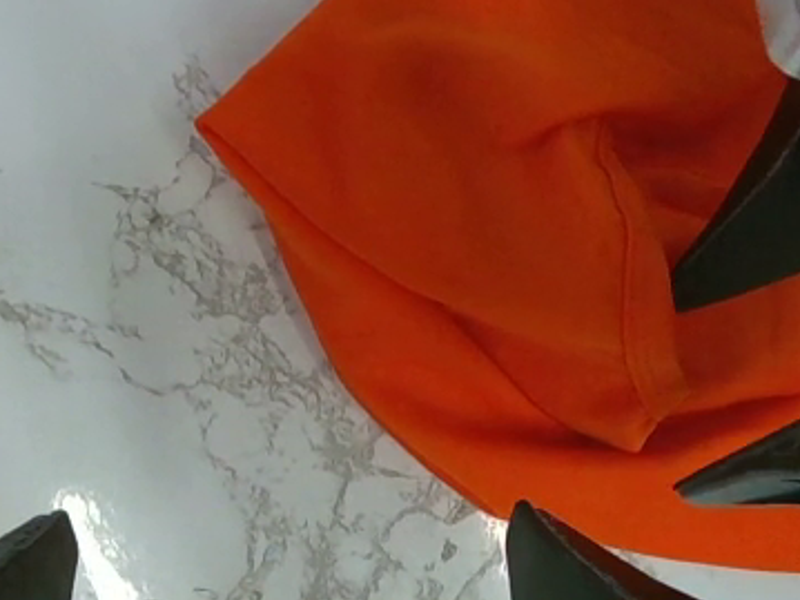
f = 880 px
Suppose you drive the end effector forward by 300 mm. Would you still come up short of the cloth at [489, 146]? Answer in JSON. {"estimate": false}
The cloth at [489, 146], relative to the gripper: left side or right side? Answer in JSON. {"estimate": "right"}
